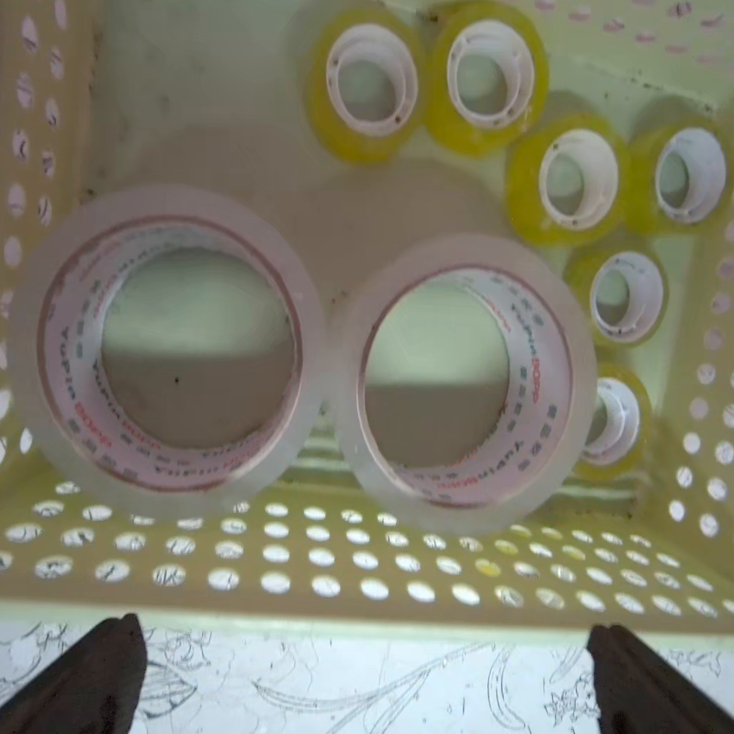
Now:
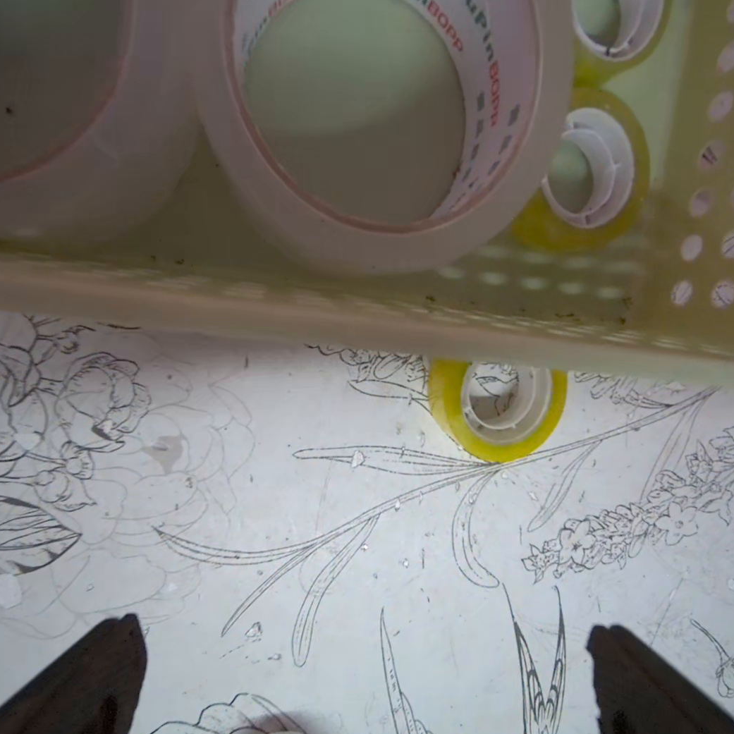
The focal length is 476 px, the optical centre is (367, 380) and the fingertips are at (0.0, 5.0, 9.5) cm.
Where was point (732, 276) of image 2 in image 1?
[715, 512]
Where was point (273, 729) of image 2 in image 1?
out of view
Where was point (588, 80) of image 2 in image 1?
[605, 356]
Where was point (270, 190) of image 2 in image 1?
[383, 485]
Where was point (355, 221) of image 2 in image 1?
[444, 503]
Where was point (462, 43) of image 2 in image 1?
[511, 330]
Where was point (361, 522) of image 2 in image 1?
[415, 676]
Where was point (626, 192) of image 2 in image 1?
[633, 435]
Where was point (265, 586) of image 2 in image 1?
[336, 728]
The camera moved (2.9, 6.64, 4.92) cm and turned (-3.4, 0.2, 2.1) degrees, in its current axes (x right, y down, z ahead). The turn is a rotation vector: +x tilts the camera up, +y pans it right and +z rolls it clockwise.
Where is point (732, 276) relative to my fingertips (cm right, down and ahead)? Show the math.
In image 1: (715, 512)
Lens distortion: small, but non-square pixels can throw off triangulation
Estimated depth ≈ 14.7 cm
Right of the camera ≈ 11.4 cm
Down from the camera ≈ -3.0 cm
Offset = (right, down, depth) - fingertips = (11.4, -3.0, 14.7) - (0.0, 5.0, 9.5) = (11.4, -8.0, 5.2) cm
Is that point where the fingertips would close? no
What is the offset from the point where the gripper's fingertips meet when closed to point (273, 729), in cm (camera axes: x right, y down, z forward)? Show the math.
In image 1: out of view, so can't triangulate
Estimated depth ≈ 19.3 cm
Right of the camera ≈ -3.8 cm
Down from the camera ≈ 13.3 cm
Offset = (right, down, depth) - fingertips = (-3.8, 13.3, 19.3) - (0.0, 5.0, 9.5) = (-3.8, 8.3, 9.8) cm
Is that point where the fingertips would close? no
